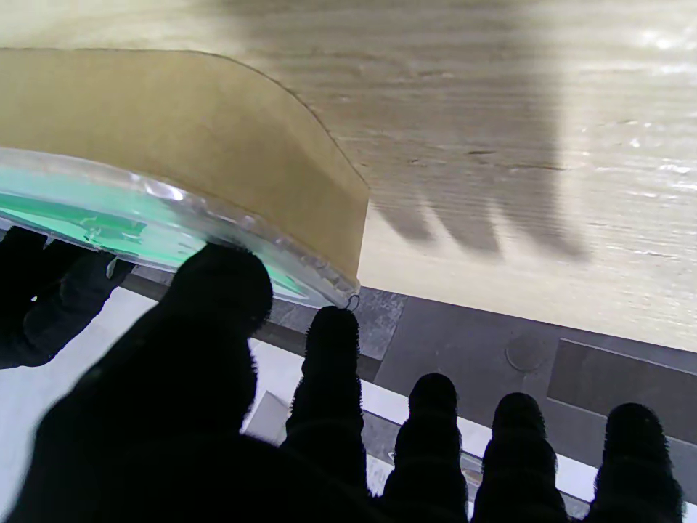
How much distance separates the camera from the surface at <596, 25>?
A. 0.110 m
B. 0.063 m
B
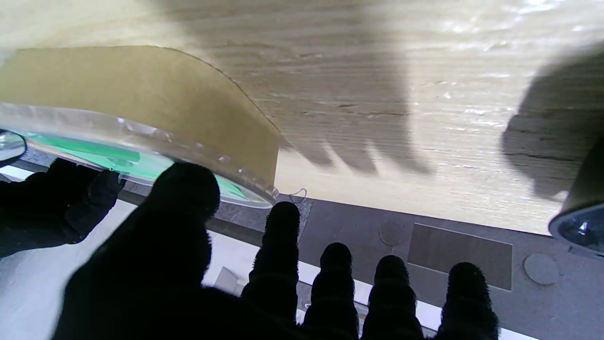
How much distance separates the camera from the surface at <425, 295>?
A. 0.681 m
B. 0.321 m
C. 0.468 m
B
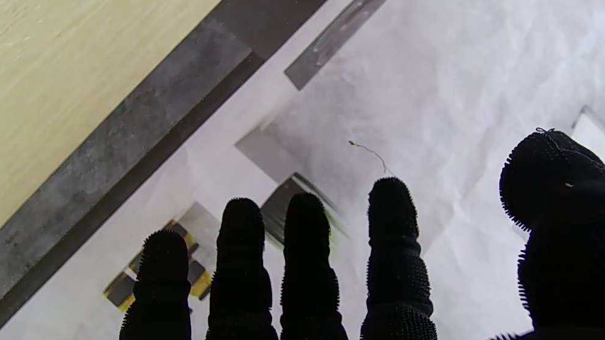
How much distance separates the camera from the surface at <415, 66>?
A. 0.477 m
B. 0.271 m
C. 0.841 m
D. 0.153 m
A
